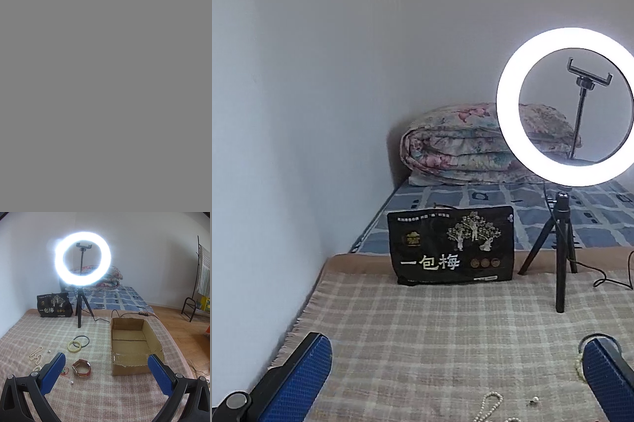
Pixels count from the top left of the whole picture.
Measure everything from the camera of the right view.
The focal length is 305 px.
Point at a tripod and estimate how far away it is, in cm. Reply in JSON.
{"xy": [574, 137], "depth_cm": 43.7}
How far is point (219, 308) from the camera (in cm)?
32.4
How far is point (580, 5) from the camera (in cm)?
118.5
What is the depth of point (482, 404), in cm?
35.5
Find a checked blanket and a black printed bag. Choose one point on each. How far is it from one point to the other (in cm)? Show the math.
Checked blanket: pixel (414, 364), depth ≈ 42.1 cm
Black printed bag: pixel (451, 246), depth ≈ 57.8 cm
Difference across the image ≈ 18.3 cm
Depth difference = 57.8 - 42.1 = 15.7 cm
Straight-line distance = √(difference across the image² + depth difference²) = √(18.3² + 15.7²) = 24.1 cm
